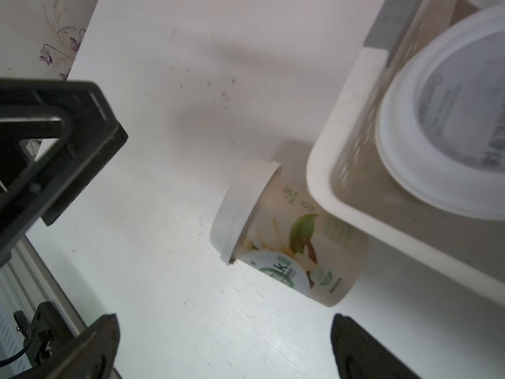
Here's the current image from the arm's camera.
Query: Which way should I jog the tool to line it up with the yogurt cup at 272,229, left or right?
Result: right
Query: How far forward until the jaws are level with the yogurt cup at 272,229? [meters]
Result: approx. 0.039 m
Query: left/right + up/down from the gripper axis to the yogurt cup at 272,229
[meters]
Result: 0.027 m to the right, then 0.020 m up
